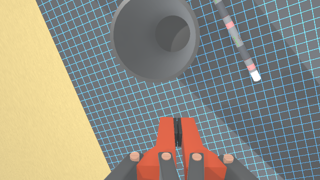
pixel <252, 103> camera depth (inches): 10.3
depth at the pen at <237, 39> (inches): 9.4
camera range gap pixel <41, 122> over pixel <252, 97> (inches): 39.5
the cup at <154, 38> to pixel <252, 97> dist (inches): 5.5
